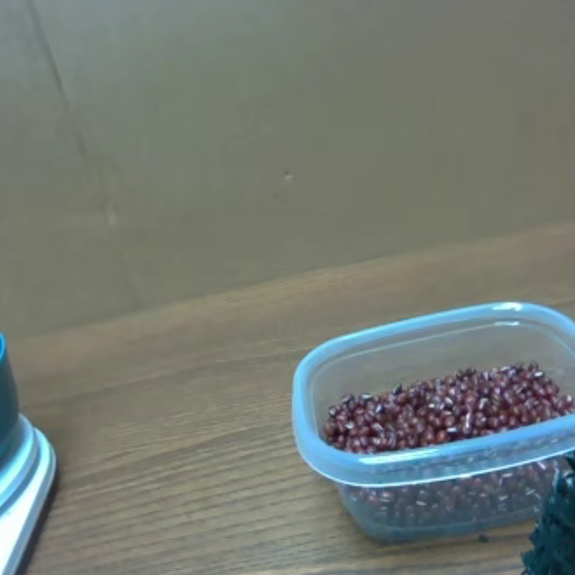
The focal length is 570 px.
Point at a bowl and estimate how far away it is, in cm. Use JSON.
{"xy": [469, 484], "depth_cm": 26.1}
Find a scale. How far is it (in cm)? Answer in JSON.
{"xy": [18, 481], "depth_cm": 36.4}
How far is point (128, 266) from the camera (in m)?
0.629
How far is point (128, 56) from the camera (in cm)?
53.5
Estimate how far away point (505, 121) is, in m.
0.561
